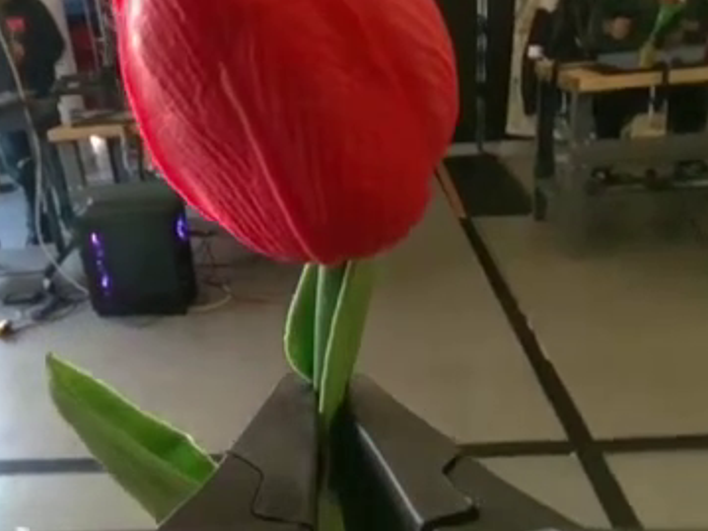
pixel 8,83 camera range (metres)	2.88
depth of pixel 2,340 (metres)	2.74
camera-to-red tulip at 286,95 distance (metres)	0.08
